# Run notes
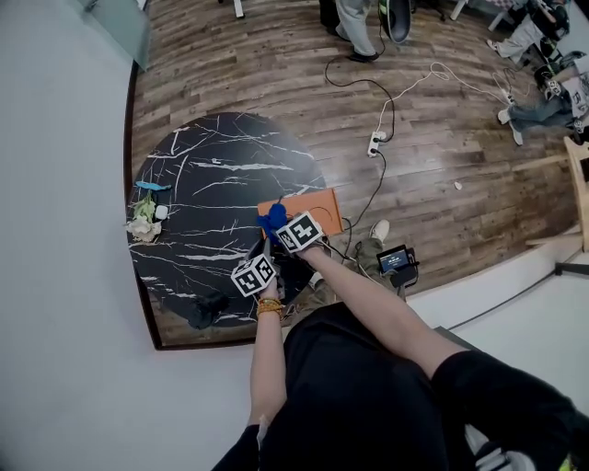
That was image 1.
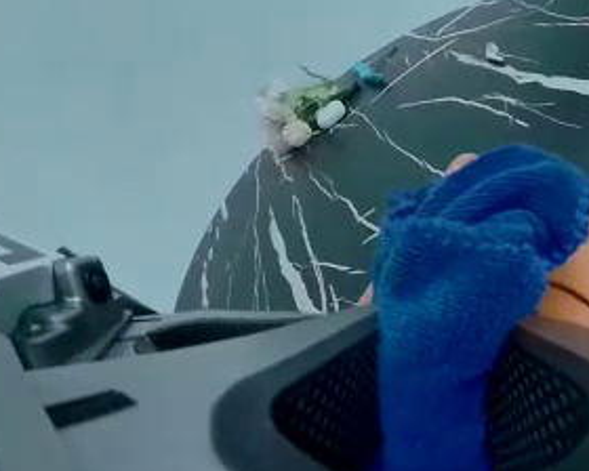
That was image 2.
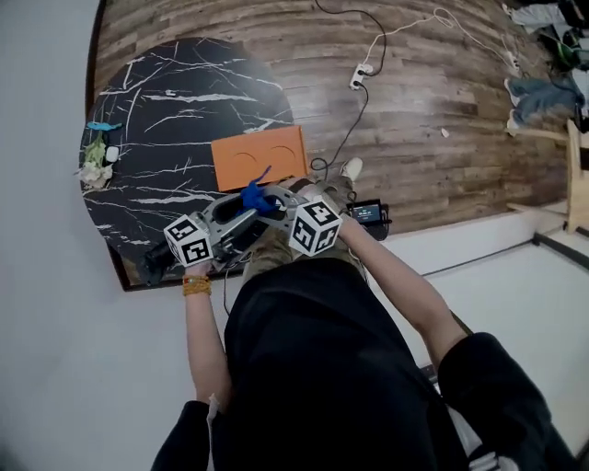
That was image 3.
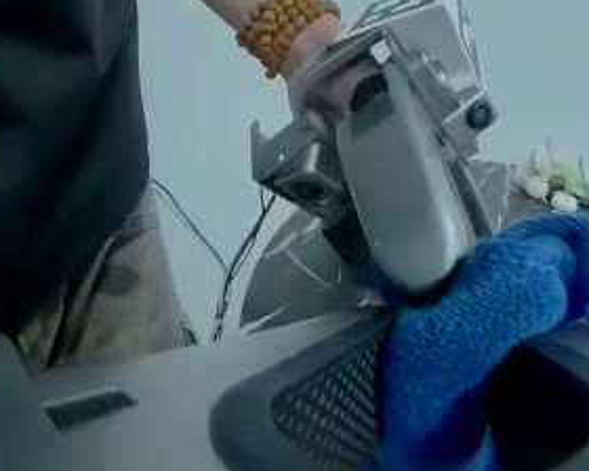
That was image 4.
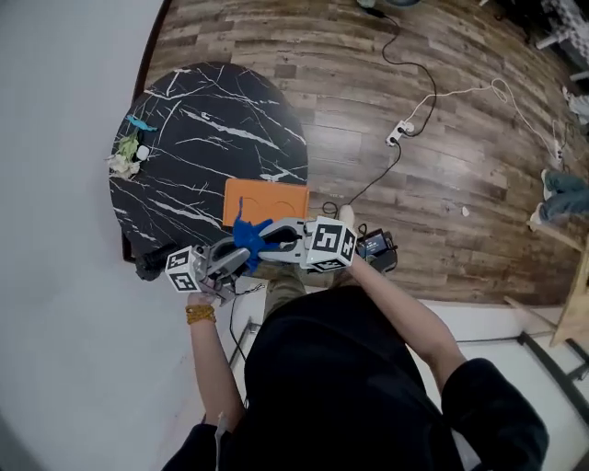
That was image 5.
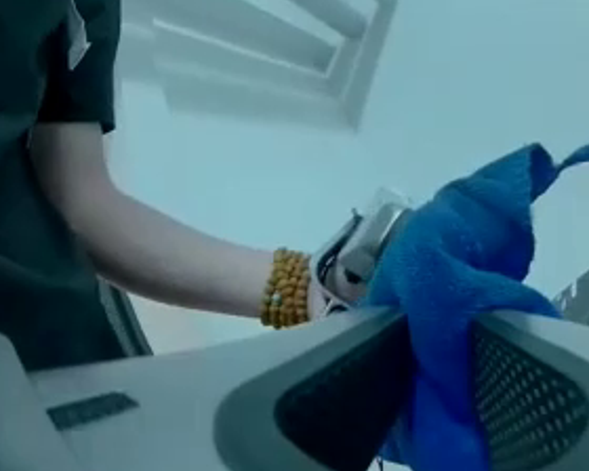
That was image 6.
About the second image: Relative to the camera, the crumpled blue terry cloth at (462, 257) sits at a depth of 3 inches.
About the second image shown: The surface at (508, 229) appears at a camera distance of 3 inches.
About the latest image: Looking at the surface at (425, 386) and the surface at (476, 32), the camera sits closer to the surface at (425, 386).
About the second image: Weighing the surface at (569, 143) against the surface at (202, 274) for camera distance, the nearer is the surface at (569, 143).
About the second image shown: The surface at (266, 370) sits 3 inches from the camera.
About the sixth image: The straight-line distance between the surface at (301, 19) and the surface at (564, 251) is 63 inches.
